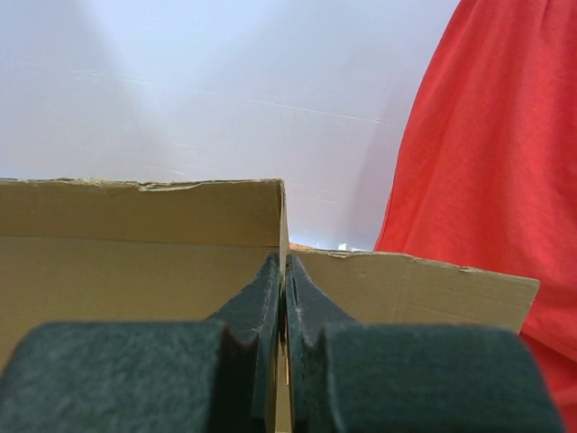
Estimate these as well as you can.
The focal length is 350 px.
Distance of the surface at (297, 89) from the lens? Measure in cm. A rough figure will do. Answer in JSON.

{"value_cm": 55}

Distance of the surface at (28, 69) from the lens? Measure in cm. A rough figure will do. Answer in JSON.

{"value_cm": 61}

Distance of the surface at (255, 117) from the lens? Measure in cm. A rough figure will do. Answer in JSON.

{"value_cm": 58}

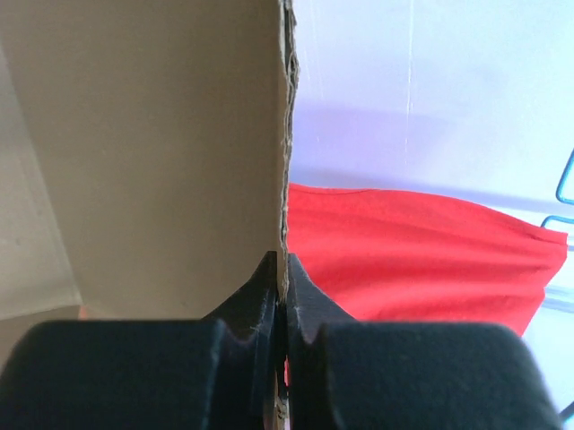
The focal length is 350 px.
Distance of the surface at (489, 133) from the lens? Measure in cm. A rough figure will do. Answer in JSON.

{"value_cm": 49}

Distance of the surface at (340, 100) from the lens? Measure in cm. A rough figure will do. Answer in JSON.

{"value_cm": 55}

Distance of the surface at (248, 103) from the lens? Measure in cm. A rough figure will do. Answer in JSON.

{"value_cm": 18}

